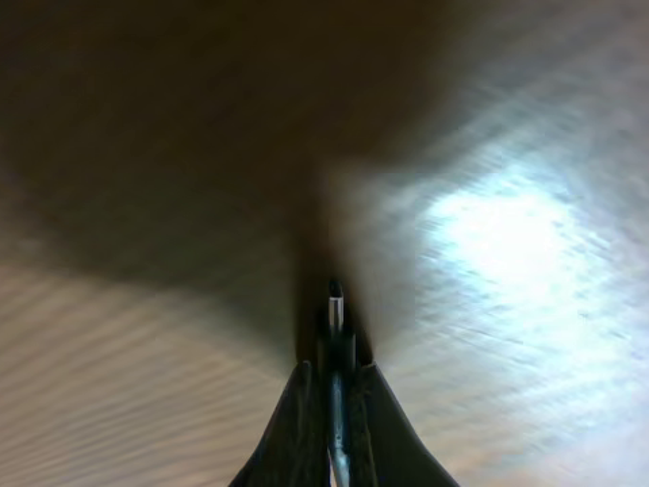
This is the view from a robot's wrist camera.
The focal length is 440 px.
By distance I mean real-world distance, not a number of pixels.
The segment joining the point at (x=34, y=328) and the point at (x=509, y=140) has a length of 9.7 centimetres.
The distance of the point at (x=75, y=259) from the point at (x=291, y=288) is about 3.9 centimetres.
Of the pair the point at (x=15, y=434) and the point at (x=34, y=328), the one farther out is the point at (x=15, y=434).
